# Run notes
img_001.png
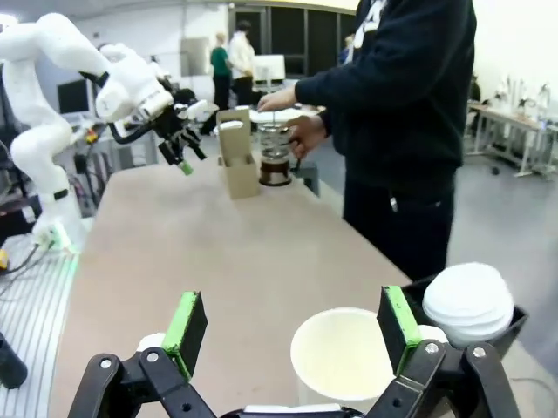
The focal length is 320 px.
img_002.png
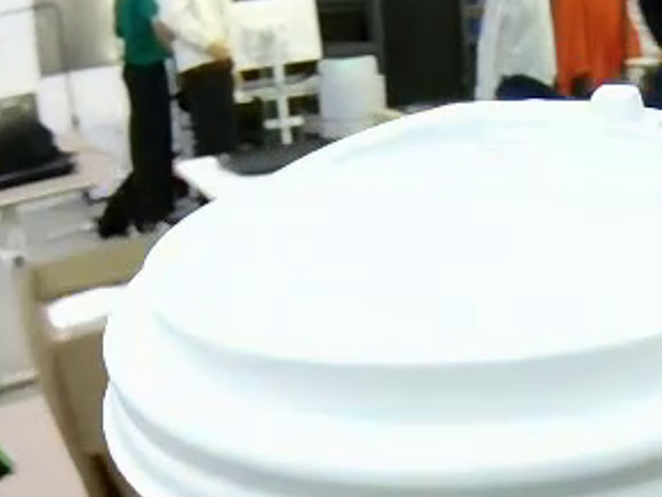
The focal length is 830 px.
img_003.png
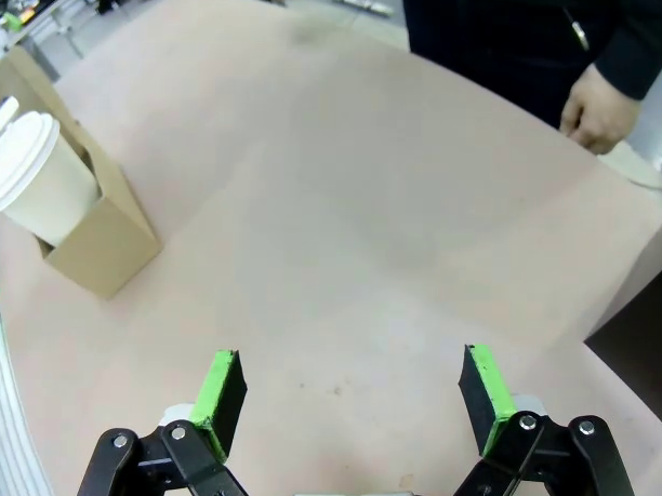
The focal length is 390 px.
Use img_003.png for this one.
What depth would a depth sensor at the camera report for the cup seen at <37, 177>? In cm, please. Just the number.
23.0
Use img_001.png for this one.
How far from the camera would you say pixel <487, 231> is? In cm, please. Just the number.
237.9
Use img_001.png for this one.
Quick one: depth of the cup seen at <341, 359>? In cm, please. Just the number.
24.5
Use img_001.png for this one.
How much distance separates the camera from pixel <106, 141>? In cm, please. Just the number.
209.5
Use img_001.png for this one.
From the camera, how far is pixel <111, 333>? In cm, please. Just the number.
42.3
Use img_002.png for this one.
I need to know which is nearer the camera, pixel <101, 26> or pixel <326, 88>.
pixel <326, 88>
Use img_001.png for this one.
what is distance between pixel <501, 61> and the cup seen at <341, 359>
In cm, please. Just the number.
732.2
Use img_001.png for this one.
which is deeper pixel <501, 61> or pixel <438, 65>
pixel <501, 61>
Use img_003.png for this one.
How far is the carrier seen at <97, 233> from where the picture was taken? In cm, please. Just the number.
30.0
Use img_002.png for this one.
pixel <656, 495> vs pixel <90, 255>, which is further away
pixel <90, 255>
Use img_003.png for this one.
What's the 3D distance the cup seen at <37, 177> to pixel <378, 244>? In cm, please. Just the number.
27.2
